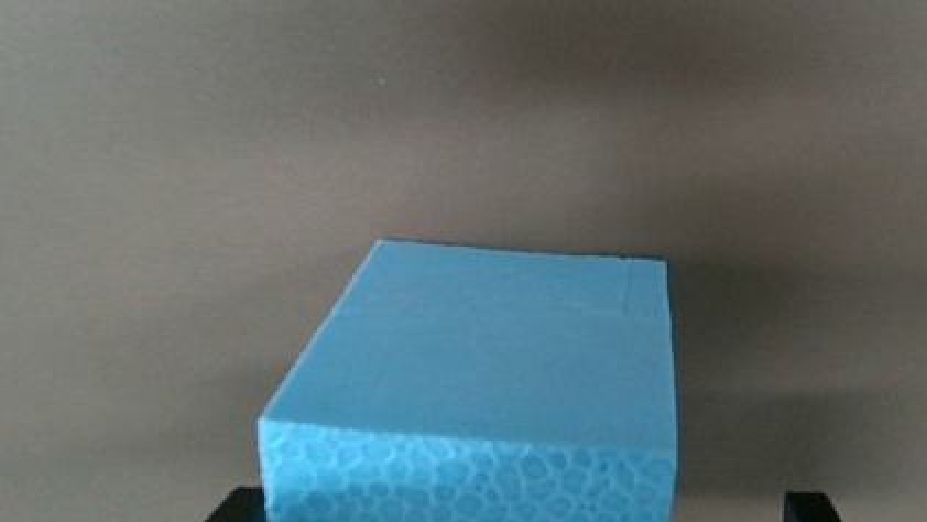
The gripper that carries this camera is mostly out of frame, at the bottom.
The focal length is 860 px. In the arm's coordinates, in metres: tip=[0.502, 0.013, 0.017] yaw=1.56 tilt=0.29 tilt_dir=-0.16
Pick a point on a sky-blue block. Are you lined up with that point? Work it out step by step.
Sky-blue block: pixel (465, 439)
Where the gripper would land: (534, 508)
Error right in the image ≈ -0.004 m
Error up in the image ≈ 0.043 m
Image right, in the arm's axes = (cos(yaw), sin(yaw)) = (cos(1.56), sin(1.56)) = (0.011, 1.000)
Image up, in the arm's axes = (-sin(yaw), cos(yaw)) = (-1.000, 0.011)
Move = error right × image right + error up × image up = -0.004 × (0.011, 1.000) + 0.043 × (-1.000, 0.011) = (-0.043, -0.004) m
New position = tip + move = (0.502, 0.013) + (-0.043, -0.004) = (0.459, 0.009) m
Distance to move = √((-0.043)² + (-0.004)²) = 0.043 m
Lined up (within 0.02 m)? 0.043 ≥ 0.02, so no
